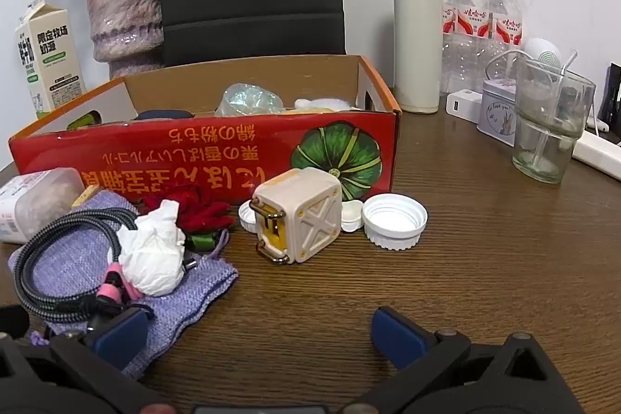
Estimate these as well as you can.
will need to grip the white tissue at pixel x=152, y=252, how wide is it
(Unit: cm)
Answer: Approximately 3.3 centimetres
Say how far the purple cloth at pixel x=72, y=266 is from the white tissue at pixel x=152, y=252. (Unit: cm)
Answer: Approximately 6.8 centimetres
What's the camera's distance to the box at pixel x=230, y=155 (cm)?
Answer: Approximately 22.1 centimetres
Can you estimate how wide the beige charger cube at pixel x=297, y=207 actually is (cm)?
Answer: Approximately 4.9 centimetres
